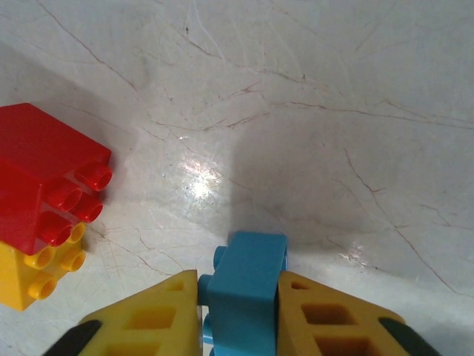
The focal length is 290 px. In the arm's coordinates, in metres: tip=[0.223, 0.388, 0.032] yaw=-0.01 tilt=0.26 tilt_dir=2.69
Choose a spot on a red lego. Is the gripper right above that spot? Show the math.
Red lego: pixel (41, 167)
Going straight down, the gripper lands at: (238, 288)
Gap right in the picture ≈ -0.057 m
Gap up in the picture ≈ 0.039 m
Picture right, in the arm's axes = (cos(yaw), sin(yaw)) = (cos(-0.01), sin(-0.01)) = (1.000, -0.010)
Picture up, in the arm's axes = (-sin(yaw), cos(yaw)) = (0.010, 1.000)
Move = gap right · picture right + gap up · picture up = -0.057 · (1.000, -0.010) + 0.039 · (0.010, 1.000) = (-0.057, 0.040) m
Target = tip + move = (0.223, 0.388) + (-0.057, 0.040) = (0.166, 0.428) m
Length of the move = √((-0.057)² + 0.040²) = 0.070 m
Lined up (within 0.02 m)? 0.070 ≥ 0.02, so no
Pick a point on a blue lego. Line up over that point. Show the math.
Blue lego: pixel (248, 271)
Going straight down, the gripper lands at: (238, 288)
Gap right in the picture ≈ 0.004 m
Gap up in the picture ≈ 0.009 m
Picture right, in the arm's axes = (cos(yaw), sin(yaw)) = (cos(-0.01), sin(-0.01)) = (1.000, -0.010)
Picture up, in the arm's axes = (-sin(yaw), cos(yaw)) = (0.010, 1.000)
Move = gap right · picture right + gap up · picture up = 0.004 · (1.000, -0.010) + 0.009 · (0.010, 1.000) = (0.004, 0.009) m
Target = tip + move = (0.223, 0.388) + (0.004, 0.009) = (0.227, 0.397) m
Length of the move = √(0.004² + 0.009²) = 0.010 m
Lined up before the move (within 0.02 m)? 0.010 < 0.02, so yes
